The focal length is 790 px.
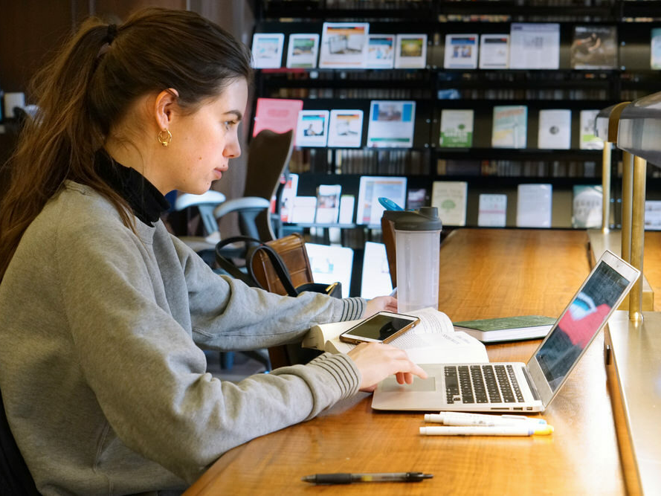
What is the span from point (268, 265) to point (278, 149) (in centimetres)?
229

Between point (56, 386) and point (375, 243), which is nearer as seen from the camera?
point (56, 386)

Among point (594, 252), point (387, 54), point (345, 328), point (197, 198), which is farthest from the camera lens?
point (387, 54)

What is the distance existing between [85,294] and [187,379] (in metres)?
0.16

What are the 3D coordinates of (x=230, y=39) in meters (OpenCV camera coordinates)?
(-0.15, -0.31, 1.17)

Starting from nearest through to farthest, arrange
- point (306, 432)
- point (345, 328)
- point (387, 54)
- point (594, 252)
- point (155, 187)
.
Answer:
point (306, 432), point (155, 187), point (345, 328), point (594, 252), point (387, 54)

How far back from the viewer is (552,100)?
16.6 feet

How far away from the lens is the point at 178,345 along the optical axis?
2.99ft

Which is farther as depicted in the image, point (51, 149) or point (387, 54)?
point (387, 54)

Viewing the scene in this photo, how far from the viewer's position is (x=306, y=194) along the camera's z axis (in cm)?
535

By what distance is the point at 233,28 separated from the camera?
508cm

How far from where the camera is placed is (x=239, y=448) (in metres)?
0.91

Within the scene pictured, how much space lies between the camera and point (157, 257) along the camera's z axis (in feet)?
4.02

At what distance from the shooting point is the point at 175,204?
4.01 meters

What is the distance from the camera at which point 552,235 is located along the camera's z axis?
3.04 metres

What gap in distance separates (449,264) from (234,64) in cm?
126

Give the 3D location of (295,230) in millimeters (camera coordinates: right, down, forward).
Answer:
(-240, -117, 5422)

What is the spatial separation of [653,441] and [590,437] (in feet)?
0.42

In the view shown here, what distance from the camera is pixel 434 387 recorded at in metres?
1.10

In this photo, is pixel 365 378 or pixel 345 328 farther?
pixel 345 328

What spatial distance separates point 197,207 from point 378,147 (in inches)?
55.3

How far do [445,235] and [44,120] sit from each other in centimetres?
343

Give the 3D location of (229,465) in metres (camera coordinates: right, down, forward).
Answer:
(-0.11, 0.24, 0.86)
